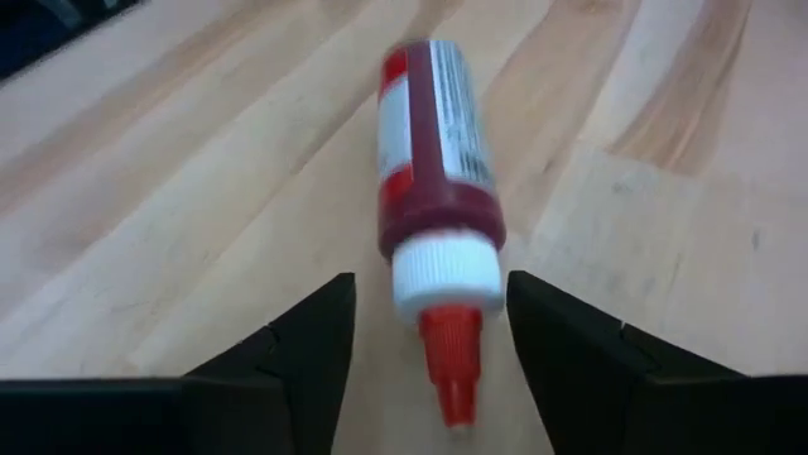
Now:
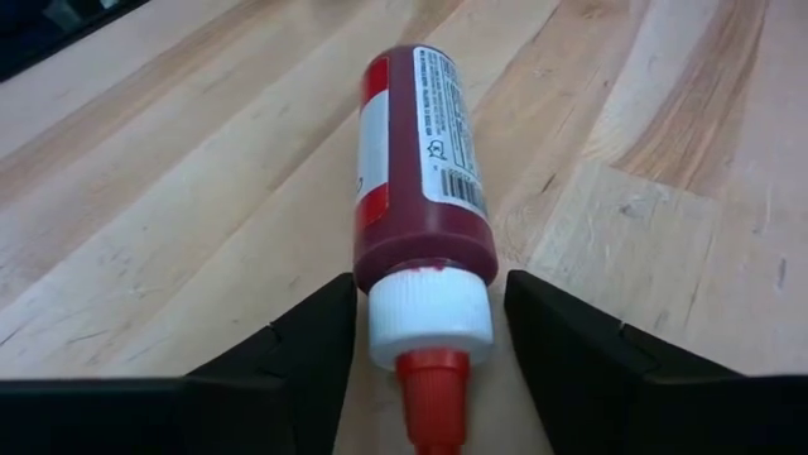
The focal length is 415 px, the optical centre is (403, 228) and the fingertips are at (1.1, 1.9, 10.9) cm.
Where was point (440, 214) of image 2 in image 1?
[458, 188]
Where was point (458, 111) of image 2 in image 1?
[469, 100]
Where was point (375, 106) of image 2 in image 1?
[395, 95]
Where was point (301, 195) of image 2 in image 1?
[319, 179]
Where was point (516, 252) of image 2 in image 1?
[521, 226]
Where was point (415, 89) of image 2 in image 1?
[433, 79]
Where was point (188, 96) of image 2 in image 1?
[208, 85]
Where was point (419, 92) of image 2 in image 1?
[437, 82]
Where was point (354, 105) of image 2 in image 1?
[364, 97]
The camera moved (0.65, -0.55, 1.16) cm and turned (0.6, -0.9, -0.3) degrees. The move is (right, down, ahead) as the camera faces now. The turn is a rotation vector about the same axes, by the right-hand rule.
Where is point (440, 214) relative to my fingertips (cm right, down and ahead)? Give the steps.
Same point in image 1: (458, 188)
Lens distortion: small
Without the rotation = (458, 188) rotated by (-0.6, 0.9, 0.3) degrees = (465, 193)
Parallax in x = 465 − 440 = 25 px
Pixels from centre = 465 − 403 = 62 px
Depth = (focal length × move right − pixels from centre × move ahead) ÷ parallax = (415 × 0.65 − 62 × 1.16) ÷ 25 = (269.75 − 71.92) ÷ 25 = 197.83 ÷ 25 = 7.9 cm
Right of the camera = (x − centre x) × depth ÷ focal length = (440 − 403) × 7.9 ÷ 415 = 0.7 cm
Down from the camera = (y − centre y) × depth ÷ focal length = (214 − 228) × 7.9 ÷ 415 = -0.3 cm
Offset = (right, down, depth) − fingertips = (0.7, -0.3, 7.9) − (1.1, 1.9, 10.9) = (-0.4, -2.2, -3.0) cm
Would closing now pinch that exact spot? no
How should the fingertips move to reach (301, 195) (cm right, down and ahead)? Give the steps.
Same point in image 1: (319, 179)
Lens distortion: small
Without the rotation = (319, 179) rotated by (-0.6, 0.9, 0.3) degrees = (326, 183)
Parallax in x = 326 − 301 = 25 px
Pixels from centre = 326 − 403 = -77 px
Depth = (focal length × move right − pixels from centre × move ahead) ÷ parallax = (415 × 0.65 − (-77) × 1.16) ÷ 25 = (269.75 − (-89.32)) ÷ 25 = 359.07 ÷ 25 = 14.4 cm
Right of the camera = (x − centre x) × depth ÷ focal length = (301 − 403) × 14.4 ÷ 415 = -3.5 cm
Down from the camera = (y − centre y) × depth ÷ focal length = (195 − 228) × 14.4 ÷ 415 = -1.1 cm
Offset = (right, down, depth) − fingertips = (-3.5, -1.1, 14.4) − (1.1, 1.9, 10.9) = (-4.6, -3.0, 3.5) cm
Would closing now pinch that exact spot? no
